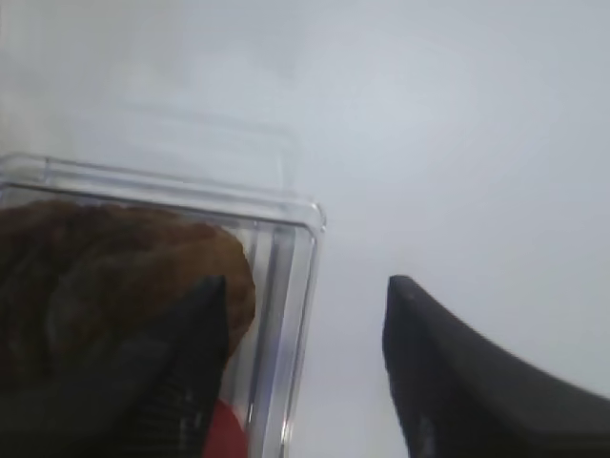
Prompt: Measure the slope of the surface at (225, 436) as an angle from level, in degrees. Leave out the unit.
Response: 24

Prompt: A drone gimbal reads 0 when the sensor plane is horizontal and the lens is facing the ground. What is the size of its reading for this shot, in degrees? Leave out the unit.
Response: 9

